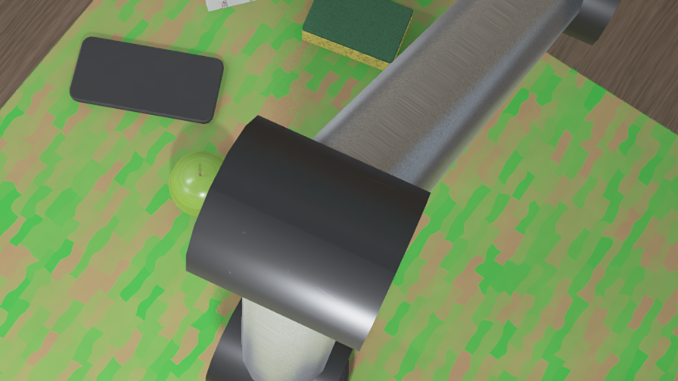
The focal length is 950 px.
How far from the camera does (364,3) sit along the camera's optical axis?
3.426ft

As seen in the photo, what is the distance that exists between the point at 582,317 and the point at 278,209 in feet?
1.94

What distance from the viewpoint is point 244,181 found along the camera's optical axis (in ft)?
1.61

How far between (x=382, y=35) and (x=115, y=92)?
296 millimetres

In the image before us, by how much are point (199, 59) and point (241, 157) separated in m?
0.57

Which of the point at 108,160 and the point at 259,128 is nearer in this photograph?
the point at 259,128

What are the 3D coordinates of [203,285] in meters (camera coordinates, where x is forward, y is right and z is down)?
(0.982, -0.140, 0.098)

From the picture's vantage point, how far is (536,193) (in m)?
1.03

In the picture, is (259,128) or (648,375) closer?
(259,128)

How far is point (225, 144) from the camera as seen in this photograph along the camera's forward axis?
102.5cm

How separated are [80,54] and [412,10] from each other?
0.37m

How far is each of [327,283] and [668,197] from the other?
65.6cm

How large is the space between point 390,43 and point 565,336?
1.188 ft

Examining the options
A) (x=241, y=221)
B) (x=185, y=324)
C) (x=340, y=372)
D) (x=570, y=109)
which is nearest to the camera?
(x=241, y=221)

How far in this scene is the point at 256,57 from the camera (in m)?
1.05

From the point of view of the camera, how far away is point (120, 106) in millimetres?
1022

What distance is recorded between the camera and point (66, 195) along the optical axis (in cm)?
100.1

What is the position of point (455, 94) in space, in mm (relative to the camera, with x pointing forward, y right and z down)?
(591, 72, -60)

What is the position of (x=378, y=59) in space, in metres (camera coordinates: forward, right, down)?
(1.032, 0.043, -0.143)

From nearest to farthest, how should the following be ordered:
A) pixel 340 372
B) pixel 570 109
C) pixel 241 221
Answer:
pixel 241 221, pixel 340 372, pixel 570 109

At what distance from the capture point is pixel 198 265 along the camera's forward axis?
51.1 cm

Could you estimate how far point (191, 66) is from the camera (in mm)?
1038
